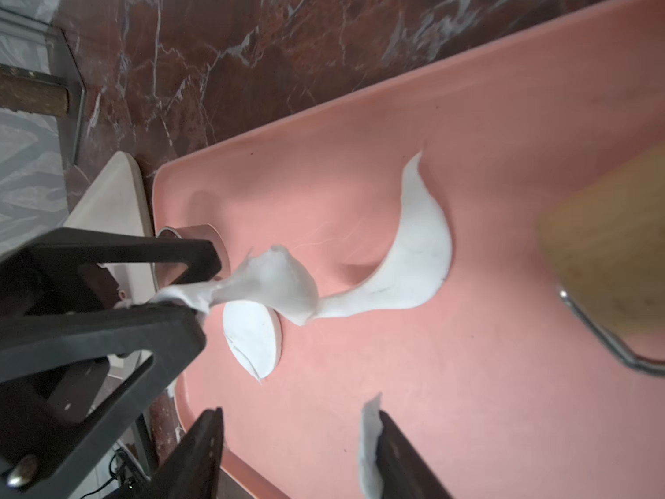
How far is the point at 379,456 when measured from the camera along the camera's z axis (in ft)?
0.269

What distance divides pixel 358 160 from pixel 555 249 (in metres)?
0.097

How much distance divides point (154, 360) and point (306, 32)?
0.183 meters

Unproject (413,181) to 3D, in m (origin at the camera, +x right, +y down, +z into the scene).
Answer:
(0.038, -0.030, 0.151)

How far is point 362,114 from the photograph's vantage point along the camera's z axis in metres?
0.160

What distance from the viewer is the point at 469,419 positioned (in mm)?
150

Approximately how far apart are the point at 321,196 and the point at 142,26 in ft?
0.926

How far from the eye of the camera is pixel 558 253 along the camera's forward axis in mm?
95

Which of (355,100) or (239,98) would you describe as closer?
(355,100)

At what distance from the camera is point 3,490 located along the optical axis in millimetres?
74

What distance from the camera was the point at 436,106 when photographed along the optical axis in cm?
14.2

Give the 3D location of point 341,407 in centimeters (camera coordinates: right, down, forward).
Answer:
(0.5, 9.4, 19.1)

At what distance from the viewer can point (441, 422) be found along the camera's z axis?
0.157m

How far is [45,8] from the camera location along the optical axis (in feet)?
1.552

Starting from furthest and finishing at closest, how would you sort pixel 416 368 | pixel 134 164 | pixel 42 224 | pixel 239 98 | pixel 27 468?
1. pixel 42 224
2. pixel 134 164
3. pixel 239 98
4. pixel 416 368
5. pixel 27 468

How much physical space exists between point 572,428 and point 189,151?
11.90 inches

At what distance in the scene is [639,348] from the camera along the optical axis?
117 millimetres

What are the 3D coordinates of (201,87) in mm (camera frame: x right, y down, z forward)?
(-112, -128, 240)

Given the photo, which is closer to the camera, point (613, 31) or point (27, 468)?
point (27, 468)

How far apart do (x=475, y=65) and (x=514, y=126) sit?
0.089 ft

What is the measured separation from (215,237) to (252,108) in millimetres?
100

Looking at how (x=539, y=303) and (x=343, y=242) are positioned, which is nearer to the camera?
(x=539, y=303)

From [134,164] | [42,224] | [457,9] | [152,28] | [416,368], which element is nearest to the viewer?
[457,9]
